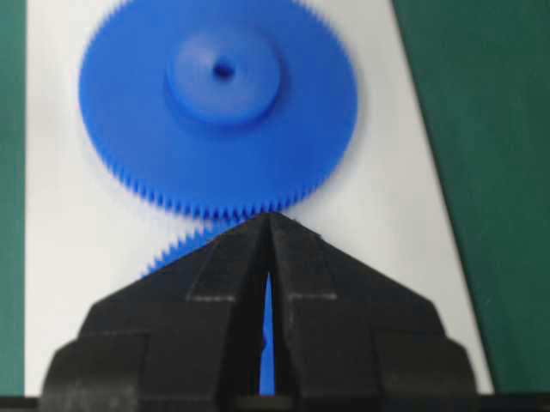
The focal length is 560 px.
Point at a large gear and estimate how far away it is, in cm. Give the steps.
Pixel: (219, 103)
Endpoints: (81, 109), (356, 109)
Apparent size = 356 - 81 = 275 px
True size ≈ 15.6 cm
Distance from the camera = focal length * true size / apparent size = 560 * 15.6 / 275 = 31.8 cm
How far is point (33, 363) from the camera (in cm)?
27.0
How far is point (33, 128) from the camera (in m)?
0.31
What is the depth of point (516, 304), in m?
0.32
